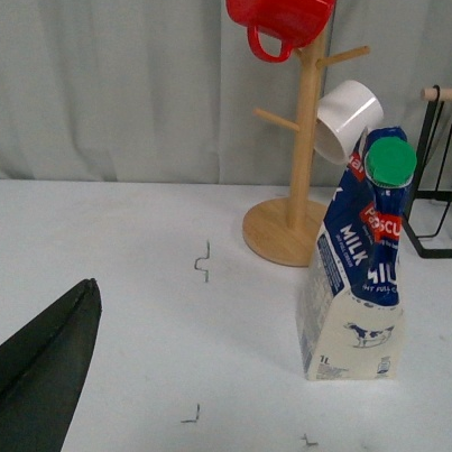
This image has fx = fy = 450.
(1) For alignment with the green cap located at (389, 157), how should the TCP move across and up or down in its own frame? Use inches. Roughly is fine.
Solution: right 3 in; down 2 in
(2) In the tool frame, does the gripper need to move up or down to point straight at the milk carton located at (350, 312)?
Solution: down
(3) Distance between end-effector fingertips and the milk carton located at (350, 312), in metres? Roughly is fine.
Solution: approx. 0.23 m
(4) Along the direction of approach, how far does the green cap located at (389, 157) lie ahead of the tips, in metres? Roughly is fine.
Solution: approx. 0.18 m
